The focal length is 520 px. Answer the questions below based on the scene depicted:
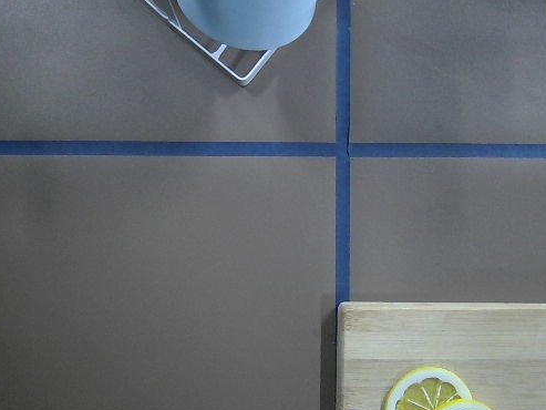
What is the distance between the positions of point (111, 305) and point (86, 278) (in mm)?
24

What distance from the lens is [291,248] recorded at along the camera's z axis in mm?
354

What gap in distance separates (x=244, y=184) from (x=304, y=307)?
0.309 feet

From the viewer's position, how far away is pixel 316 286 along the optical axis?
353 mm

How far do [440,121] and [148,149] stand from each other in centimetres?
20.2

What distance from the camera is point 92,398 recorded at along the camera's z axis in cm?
34.4

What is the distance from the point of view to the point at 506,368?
34.1 cm

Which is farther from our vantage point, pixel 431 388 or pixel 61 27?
pixel 61 27

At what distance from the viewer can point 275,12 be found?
248 millimetres

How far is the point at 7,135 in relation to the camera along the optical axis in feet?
1.155

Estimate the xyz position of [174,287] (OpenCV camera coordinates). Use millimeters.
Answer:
(-67, 56, 350)

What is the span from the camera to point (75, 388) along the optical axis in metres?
0.344

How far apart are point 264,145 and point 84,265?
0.147 meters

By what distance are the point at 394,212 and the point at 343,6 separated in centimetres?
14.7

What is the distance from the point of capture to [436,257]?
35.7 centimetres

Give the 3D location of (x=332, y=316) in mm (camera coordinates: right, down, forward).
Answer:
(41, 77, 352)

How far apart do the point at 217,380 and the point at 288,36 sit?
22.6 cm

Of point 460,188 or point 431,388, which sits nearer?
point 431,388

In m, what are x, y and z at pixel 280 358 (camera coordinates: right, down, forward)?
(0.005, 0.106, 0.350)

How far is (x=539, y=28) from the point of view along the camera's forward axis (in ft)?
1.205
